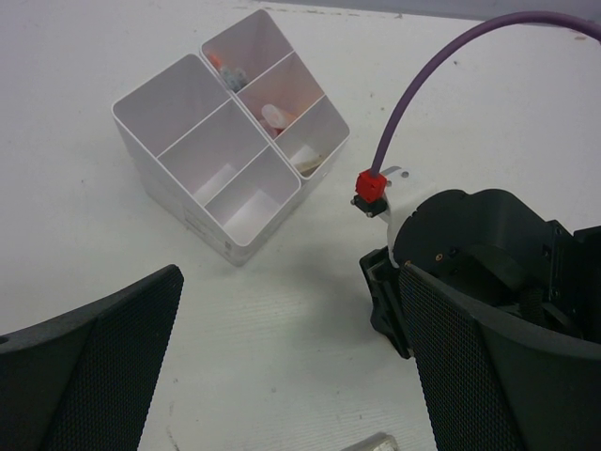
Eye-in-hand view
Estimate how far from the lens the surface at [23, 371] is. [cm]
7.1 cm, roughly.

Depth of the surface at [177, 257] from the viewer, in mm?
Approximately 385 mm.

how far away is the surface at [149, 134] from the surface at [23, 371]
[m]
0.310 m or so.

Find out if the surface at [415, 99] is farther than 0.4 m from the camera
Yes

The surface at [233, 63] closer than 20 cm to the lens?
No

